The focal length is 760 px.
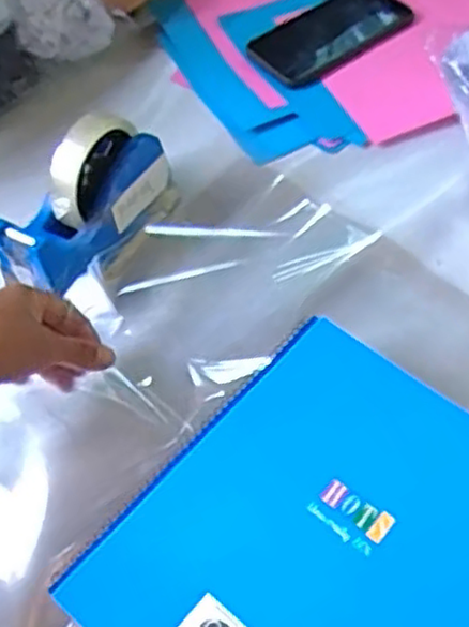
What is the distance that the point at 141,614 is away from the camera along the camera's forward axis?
42.3 cm

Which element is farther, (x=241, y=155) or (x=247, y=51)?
(x=247, y=51)

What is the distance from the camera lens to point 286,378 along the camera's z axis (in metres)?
0.494

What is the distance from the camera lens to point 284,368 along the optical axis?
19.67 inches

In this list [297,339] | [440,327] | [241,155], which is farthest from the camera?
[241,155]

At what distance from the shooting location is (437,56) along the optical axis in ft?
2.266

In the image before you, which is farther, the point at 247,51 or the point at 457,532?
the point at 247,51

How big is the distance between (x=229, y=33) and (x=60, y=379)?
1.419 feet

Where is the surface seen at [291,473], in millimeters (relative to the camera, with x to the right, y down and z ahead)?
(35, 98, 461)

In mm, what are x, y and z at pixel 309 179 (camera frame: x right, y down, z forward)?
(69, -122, 689)

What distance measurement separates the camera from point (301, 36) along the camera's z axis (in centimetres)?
77.8

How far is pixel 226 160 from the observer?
69.5 cm

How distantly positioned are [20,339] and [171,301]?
153 mm

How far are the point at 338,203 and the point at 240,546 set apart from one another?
0.328m

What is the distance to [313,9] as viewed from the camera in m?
0.797

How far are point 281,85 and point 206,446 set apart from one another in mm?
421

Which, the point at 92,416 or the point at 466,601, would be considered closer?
the point at 466,601

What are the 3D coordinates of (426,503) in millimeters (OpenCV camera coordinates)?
(116, 114, 448)

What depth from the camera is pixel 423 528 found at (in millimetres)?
439

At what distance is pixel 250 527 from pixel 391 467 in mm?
95

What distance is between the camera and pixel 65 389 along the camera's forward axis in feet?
1.765

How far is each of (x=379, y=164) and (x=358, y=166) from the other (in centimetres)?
1.9

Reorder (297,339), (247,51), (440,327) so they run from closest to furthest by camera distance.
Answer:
1. (297,339)
2. (440,327)
3. (247,51)
